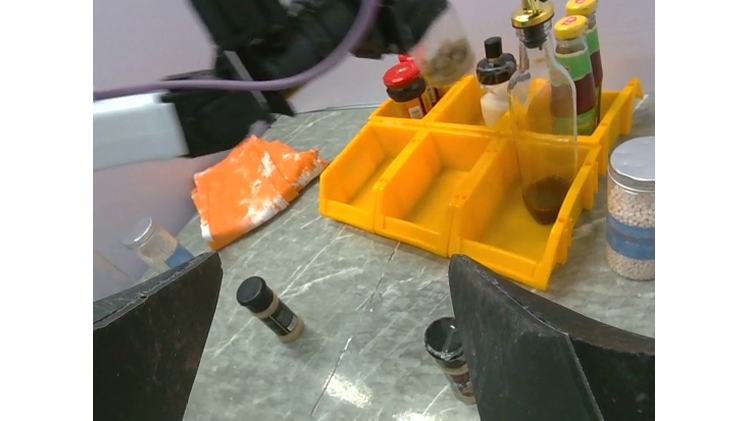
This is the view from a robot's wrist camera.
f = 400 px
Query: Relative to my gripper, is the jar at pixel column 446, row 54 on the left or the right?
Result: right
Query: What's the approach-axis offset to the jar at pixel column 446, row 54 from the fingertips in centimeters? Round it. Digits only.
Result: 35
